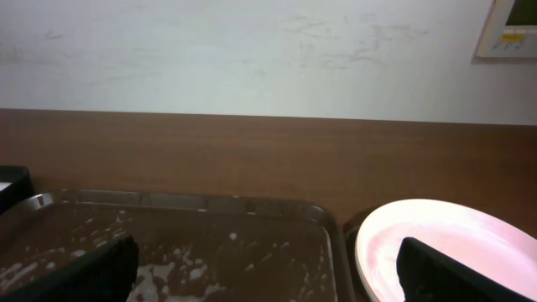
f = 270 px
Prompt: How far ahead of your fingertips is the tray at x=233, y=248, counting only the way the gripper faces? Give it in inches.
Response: about 6 in

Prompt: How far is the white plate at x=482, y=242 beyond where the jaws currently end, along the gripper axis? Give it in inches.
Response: about 6 in

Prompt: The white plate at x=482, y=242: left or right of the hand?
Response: right

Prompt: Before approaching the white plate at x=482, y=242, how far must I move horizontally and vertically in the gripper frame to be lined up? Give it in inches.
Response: 9 in right, 6 in down

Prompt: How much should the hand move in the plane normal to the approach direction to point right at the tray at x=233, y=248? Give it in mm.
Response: 37 mm left, 154 mm down

